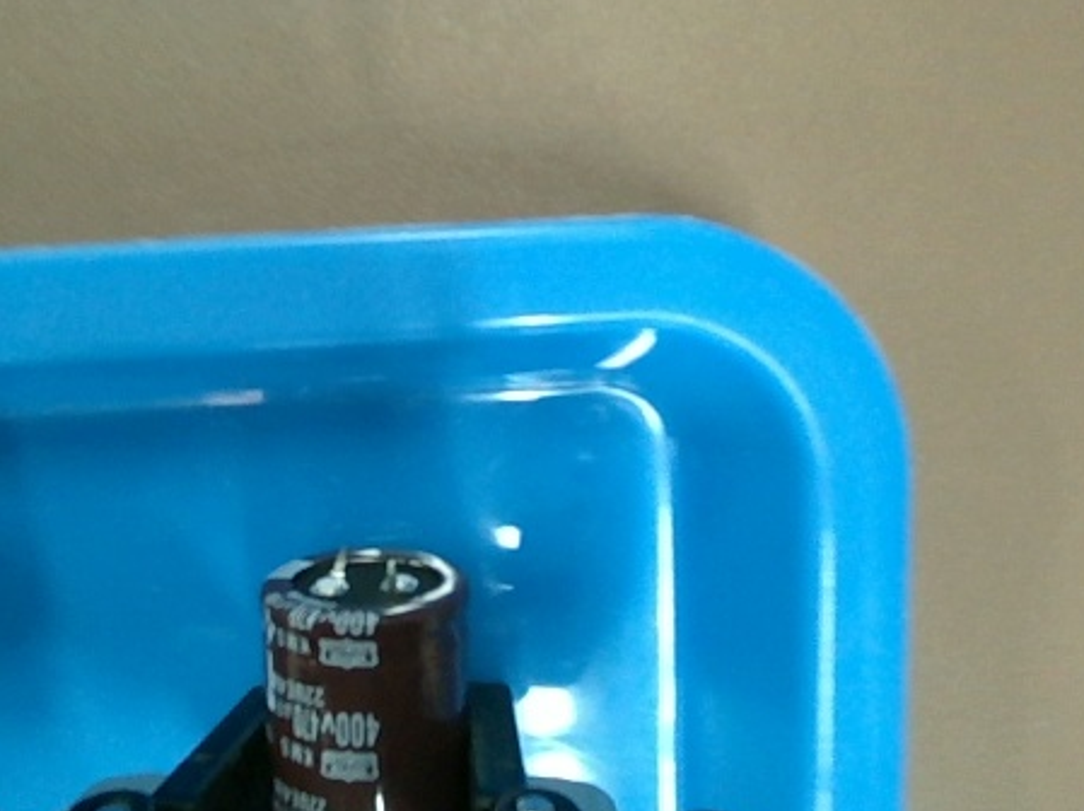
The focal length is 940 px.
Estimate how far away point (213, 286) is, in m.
0.116
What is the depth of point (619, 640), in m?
0.157
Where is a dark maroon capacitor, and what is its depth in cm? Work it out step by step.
Pixel: (365, 623)
Opposite edges: (268, 735), (464, 732)
Size in pixels = sqrt((464 - 268)**2 + (735 - 732)**2) = 196 px
Actual size ~ 2.7 cm
Distance = focal length * actual size / size in pixels = 940 * 2.7 / 196 = 12.9 cm
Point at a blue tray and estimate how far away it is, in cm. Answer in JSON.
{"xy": [61, 452], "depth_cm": 15.0}
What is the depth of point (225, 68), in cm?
14.5
